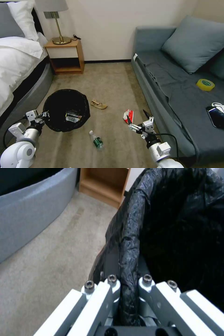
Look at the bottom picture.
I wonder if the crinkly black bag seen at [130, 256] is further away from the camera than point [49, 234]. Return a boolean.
False

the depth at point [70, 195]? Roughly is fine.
86 centimeters

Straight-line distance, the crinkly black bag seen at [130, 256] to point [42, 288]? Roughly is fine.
48 centimeters

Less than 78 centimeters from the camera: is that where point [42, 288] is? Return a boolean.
True

